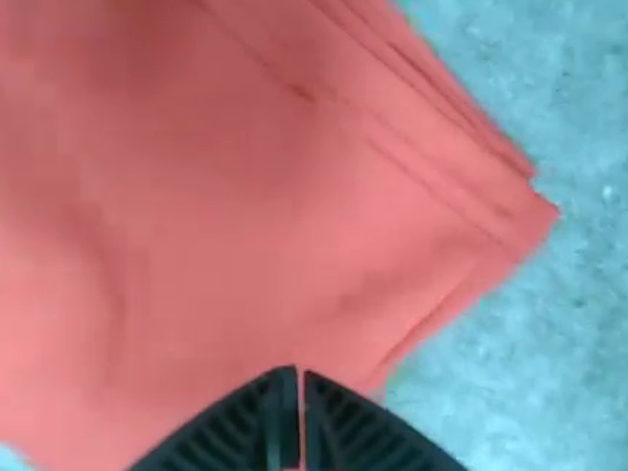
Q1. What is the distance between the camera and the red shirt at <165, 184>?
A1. It's 17.6cm away.

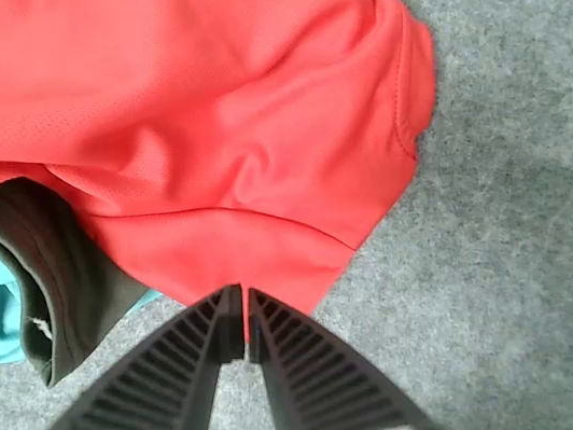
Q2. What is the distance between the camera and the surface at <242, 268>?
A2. It's 18.8cm away.

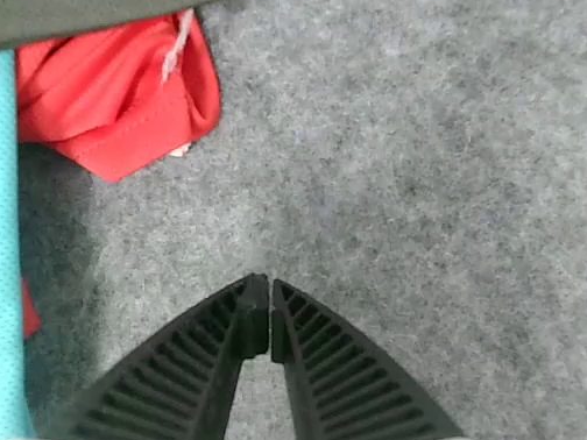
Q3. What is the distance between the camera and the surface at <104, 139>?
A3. It's 18.2cm away.

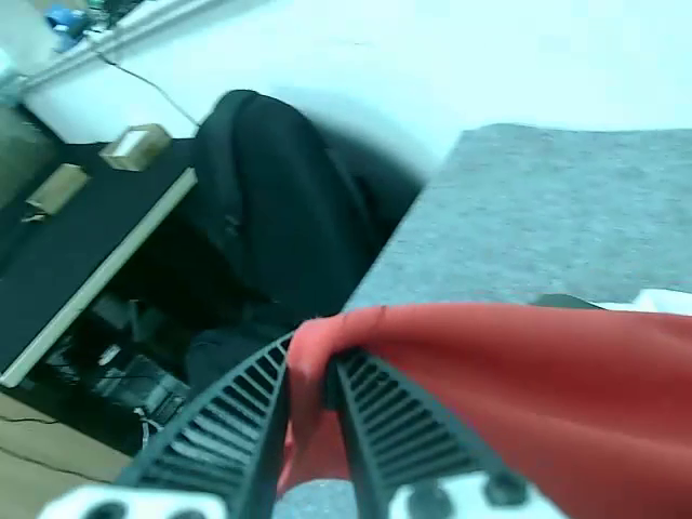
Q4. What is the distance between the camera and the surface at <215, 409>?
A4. It's 9.7cm away.

